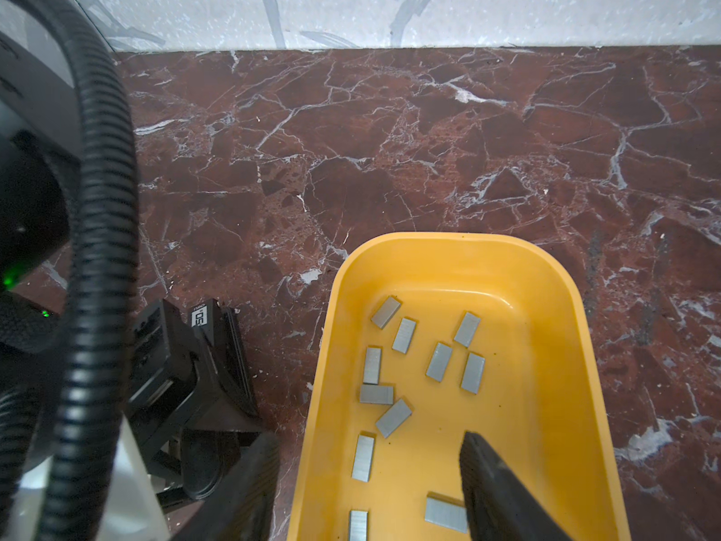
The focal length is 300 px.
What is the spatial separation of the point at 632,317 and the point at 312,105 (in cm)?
42.4

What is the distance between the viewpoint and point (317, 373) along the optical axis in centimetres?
19.3

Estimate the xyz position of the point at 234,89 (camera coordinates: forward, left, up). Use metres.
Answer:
(0.476, 0.194, 0.262)

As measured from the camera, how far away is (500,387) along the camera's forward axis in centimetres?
23.0

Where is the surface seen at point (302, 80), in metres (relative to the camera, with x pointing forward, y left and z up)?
(0.460, 0.087, 0.267)

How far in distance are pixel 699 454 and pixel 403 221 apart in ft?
0.893

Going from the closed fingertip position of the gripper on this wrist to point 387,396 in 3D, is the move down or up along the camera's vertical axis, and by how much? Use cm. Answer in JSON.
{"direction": "down", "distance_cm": 4.1}

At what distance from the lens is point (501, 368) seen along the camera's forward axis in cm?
23.7

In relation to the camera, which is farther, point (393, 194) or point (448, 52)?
point (448, 52)

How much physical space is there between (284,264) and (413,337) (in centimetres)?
14.8

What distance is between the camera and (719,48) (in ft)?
1.179

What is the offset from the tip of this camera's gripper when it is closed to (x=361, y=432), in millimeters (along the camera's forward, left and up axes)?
(136, 0, -64)

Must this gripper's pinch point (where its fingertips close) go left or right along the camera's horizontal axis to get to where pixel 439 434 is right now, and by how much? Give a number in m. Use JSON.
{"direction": "right", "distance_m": 0.058}

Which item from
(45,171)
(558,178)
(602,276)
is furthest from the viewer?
(558,178)

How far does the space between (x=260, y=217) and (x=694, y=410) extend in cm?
40.4

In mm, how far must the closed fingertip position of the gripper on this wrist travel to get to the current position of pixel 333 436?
128

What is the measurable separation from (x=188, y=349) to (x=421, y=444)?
0.552ft

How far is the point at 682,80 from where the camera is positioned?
0.347m

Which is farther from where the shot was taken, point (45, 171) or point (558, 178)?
point (558, 178)

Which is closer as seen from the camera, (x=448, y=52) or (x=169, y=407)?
(x=169, y=407)

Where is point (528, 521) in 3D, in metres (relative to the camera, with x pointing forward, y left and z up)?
(0.060, -0.034, -0.047)

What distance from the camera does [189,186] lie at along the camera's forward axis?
0.391 m

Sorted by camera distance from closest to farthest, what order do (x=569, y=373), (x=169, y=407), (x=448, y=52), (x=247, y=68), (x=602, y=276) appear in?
1. (x=169, y=407)
2. (x=569, y=373)
3. (x=602, y=276)
4. (x=448, y=52)
5. (x=247, y=68)

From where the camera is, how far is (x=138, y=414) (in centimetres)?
13.7

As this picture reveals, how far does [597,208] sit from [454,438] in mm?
247

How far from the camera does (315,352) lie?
0.269 metres

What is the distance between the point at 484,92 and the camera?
38.7 centimetres
